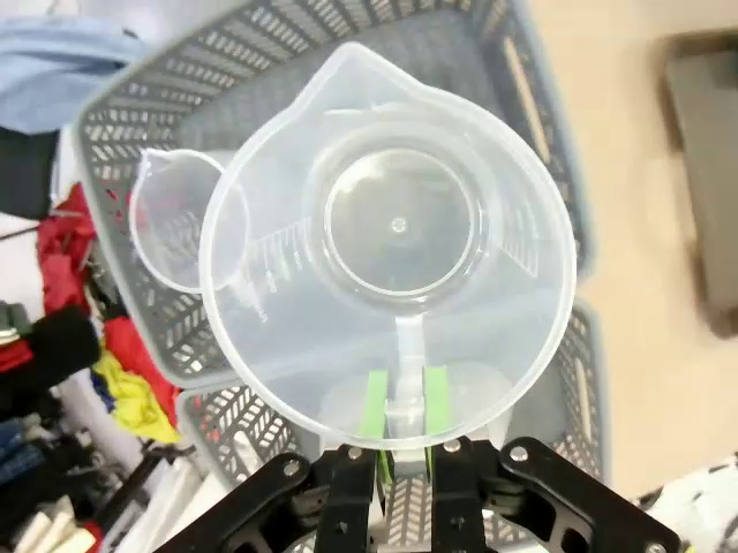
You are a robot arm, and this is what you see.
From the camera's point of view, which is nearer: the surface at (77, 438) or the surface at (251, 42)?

the surface at (251, 42)

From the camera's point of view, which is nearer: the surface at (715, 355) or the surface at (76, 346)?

the surface at (715, 355)

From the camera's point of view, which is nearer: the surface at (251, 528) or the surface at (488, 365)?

the surface at (251, 528)

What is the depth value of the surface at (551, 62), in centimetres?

28.8 cm

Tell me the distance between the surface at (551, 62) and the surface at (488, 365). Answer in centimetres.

28.5 cm

